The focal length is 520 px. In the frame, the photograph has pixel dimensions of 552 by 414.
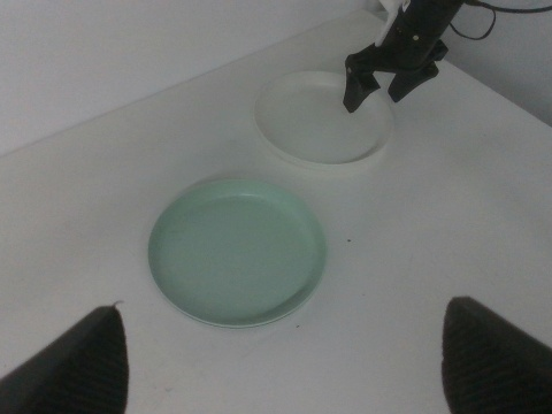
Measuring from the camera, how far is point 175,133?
675mm

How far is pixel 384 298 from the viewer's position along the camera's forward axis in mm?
534

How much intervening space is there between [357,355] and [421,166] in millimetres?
274

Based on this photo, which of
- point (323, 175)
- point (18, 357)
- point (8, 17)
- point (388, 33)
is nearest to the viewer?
point (18, 357)

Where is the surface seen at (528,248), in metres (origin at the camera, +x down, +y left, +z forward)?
(0.047, -0.281, 0.584)

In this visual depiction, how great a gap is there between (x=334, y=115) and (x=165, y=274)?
12.71 inches

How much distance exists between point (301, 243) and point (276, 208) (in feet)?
0.180

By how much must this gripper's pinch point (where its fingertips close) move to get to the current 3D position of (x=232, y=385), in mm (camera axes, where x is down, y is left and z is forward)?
(132, 42, 350)

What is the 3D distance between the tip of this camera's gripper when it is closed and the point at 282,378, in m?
0.378

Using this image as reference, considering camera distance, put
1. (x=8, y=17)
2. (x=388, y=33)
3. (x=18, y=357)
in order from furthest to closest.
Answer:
1. (x=388, y=33)
2. (x=8, y=17)
3. (x=18, y=357)

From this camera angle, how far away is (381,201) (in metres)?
0.616

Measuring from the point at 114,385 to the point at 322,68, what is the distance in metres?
0.718

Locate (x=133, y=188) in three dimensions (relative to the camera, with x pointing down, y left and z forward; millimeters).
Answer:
(-22, 167, 612)

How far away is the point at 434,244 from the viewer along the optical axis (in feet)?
1.904

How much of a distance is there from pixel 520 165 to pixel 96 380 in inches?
26.42

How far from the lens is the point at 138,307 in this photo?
512mm

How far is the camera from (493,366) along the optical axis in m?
0.094

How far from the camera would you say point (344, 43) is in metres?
0.820

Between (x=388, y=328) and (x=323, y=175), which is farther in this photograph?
(x=323, y=175)

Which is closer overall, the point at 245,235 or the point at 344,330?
the point at 344,330

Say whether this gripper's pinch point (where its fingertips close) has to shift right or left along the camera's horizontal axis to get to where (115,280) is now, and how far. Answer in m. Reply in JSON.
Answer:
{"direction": "left", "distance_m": 0.167}

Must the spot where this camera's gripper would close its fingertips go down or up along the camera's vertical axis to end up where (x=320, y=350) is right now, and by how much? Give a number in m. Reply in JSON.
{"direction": "down", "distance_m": 0.107}

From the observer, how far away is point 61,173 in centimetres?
62.1

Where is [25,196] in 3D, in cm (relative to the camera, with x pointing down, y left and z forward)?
(-1.2, 28.6, 59.6)

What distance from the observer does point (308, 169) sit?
0.641 meters

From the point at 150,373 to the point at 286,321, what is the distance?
136 millimetres

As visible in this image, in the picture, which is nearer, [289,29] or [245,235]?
[245,235]
